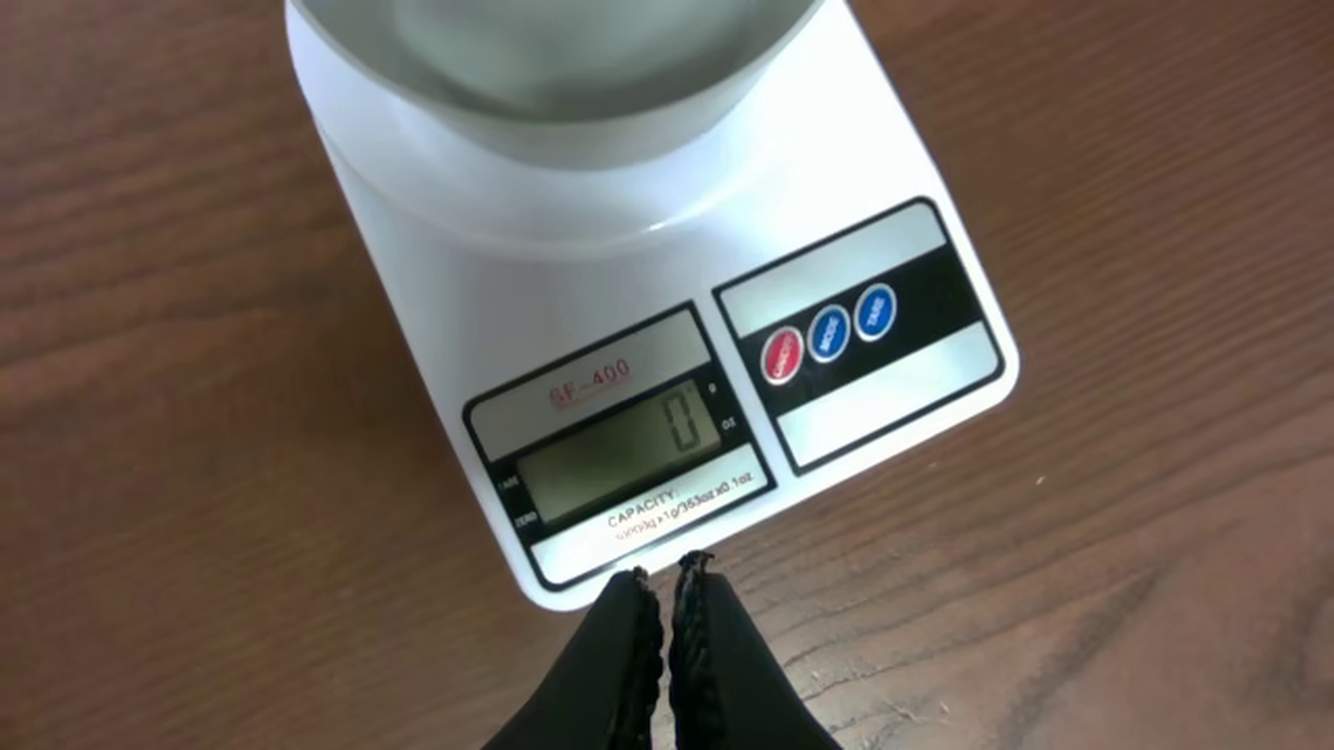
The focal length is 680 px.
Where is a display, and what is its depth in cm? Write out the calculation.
Pixel: (659, 434)
Edge pixels: (530, 492), (707, 412)
Span in the image = √((707 − 530)² + (492 − 412)²) = 194 px
Actual span ≈ 5.1 cm
Distance from the camera = focal length × actual span ÷ span in the image = 680 × 5.1 ÷ 194 = 17.9 cm
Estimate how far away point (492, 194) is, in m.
0.165
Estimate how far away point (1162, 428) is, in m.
0.203
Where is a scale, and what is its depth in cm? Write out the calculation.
Pixel: (682, 373)
Edge pixels: (400, 321), (895, 96)
Span in the image = √((895 − 400)² + (321 − 96)²) = 544 px
Actual span ≈ 15.0 cm
Distance from the camera = focal length × actual span ÷ span in the image = 680 × 15.0 ÷ 544 = 18.8 cm
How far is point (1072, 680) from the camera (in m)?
0.191
